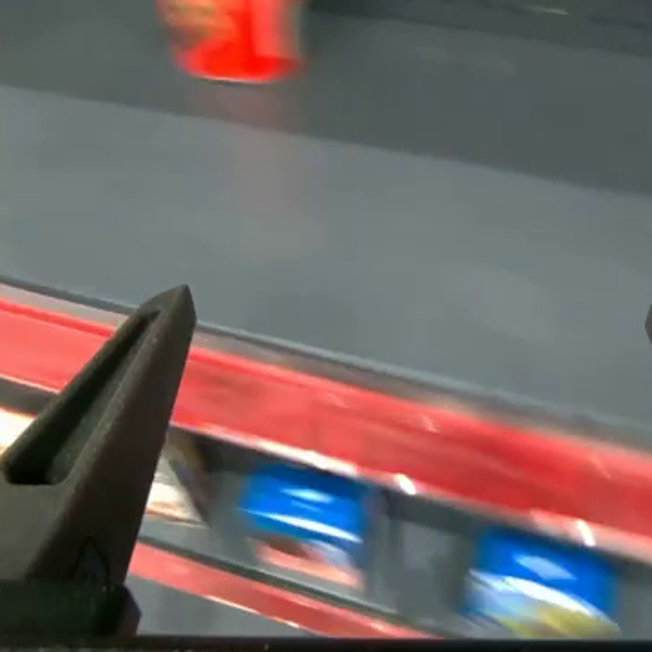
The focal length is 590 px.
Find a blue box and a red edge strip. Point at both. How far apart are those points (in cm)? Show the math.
Blue box: pixel (540, 589), depth ≈ 44.4 cm
Red edge strip: pixel (573, 486), depth ≈ 21.9 cm
Offset across the image ≈ 15.0 cm
Depth offset = 44.4 − 21.9 = 22.5 cm
Distance = √(offset across the image² + depth offset²) = √(15.0² + 22.5²) = 27.0 cm
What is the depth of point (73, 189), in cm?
29.0
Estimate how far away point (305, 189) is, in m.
0.294
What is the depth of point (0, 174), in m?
0.296
